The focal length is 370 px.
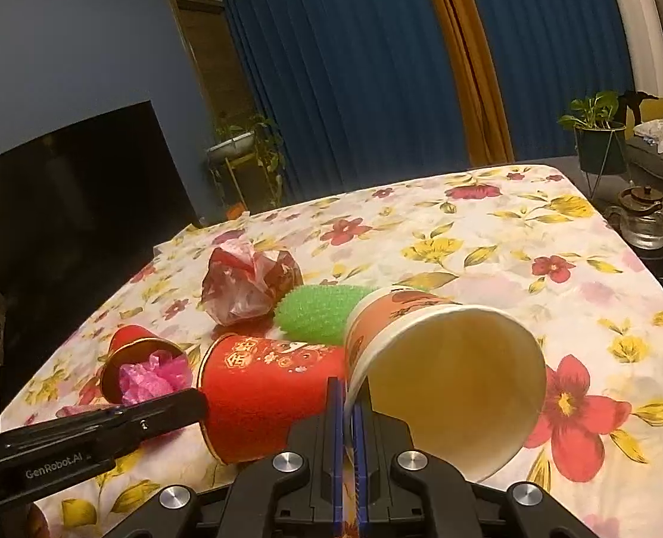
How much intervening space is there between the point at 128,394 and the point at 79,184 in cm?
136.1

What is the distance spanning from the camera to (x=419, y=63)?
2.539 m

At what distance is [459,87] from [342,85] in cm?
94.1

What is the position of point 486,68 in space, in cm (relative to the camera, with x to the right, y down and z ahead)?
(118.1, -160.7, 240.2)

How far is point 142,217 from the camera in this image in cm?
150.8

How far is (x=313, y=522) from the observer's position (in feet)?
0.209

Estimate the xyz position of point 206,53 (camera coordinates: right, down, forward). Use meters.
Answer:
(-0.988, -1.710, 2.430)

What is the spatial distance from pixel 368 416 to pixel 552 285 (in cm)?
22.4

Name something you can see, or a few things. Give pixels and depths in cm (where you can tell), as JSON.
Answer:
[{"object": "floral cloth", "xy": [557, 244], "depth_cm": 30.3}, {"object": "TV", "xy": [20, 220]}, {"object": "orange-and-white paper cup", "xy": [444, 363], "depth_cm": 14.4}]

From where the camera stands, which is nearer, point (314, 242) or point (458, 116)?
point (314, 242)

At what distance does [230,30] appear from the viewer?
8.916ft

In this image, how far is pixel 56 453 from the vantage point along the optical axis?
8.8 centimetres

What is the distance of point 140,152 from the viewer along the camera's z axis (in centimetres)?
151.2

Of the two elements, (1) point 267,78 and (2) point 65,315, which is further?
(1) point 267,78

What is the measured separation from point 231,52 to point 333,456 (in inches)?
136.23

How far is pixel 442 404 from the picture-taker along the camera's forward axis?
0.141m

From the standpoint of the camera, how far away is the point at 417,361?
5.79 inches

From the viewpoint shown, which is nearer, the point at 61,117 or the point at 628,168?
the point at 628,168
